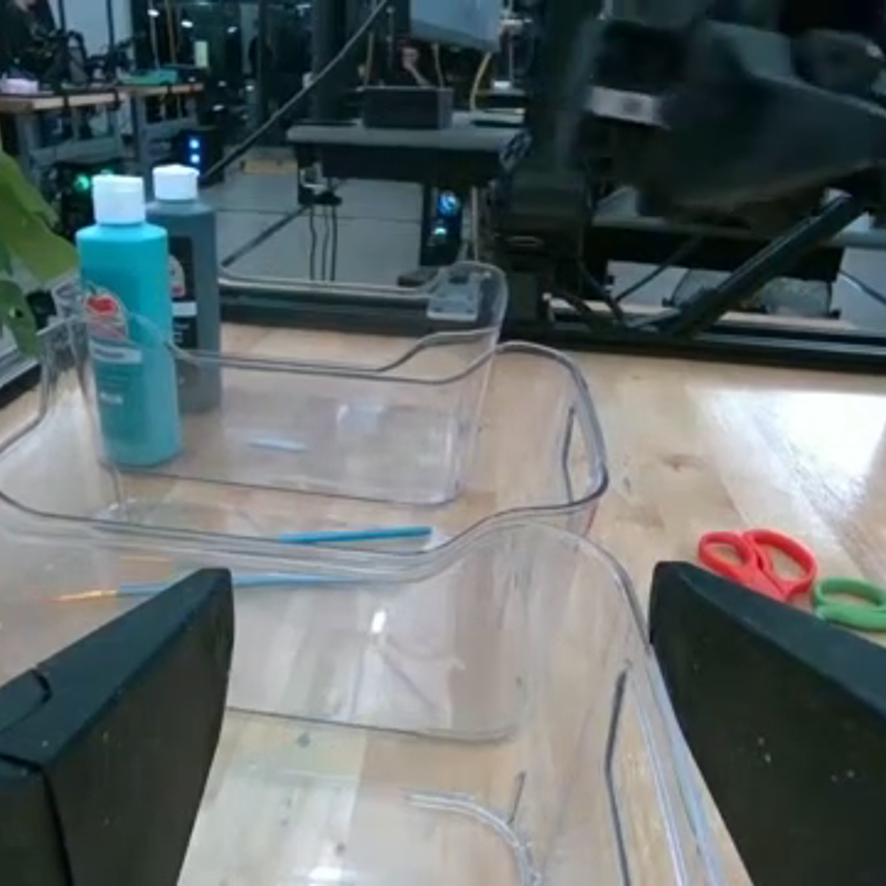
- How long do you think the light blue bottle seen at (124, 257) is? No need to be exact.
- 17 centimetres
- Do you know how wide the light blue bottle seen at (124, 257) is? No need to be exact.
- 5 centimetres
